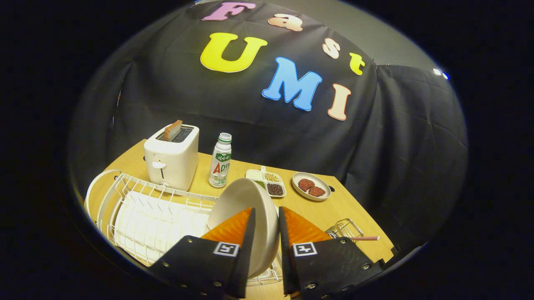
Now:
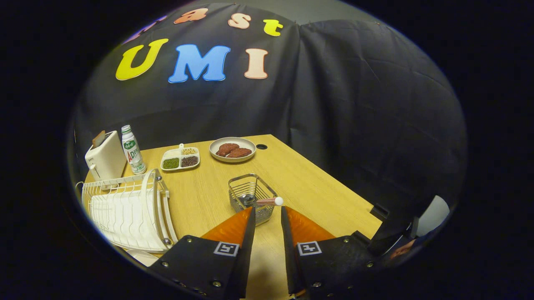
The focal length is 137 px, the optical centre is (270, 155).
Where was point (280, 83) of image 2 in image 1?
[353, 128]
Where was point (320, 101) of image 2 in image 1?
[381, 153]
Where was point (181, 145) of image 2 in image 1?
[263, 167]
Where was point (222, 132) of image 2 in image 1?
[292, 161]
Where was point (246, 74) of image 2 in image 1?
[329, 111]
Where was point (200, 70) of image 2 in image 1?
[293, 93]
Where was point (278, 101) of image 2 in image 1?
[347, 144]
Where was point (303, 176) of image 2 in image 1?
[361, 223]
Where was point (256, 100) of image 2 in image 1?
[331, 139]
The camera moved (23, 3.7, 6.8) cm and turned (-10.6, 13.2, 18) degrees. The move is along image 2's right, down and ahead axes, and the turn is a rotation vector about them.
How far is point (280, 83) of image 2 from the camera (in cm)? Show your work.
In image 1: (353, 128)
Lens distortion: too large to triangulate
Depth ~ 87.0 cm
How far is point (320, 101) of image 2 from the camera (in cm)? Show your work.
In image 1: (381, 153)
Lens distortion: too large to triangulate
Depth ~ 83.4 cm
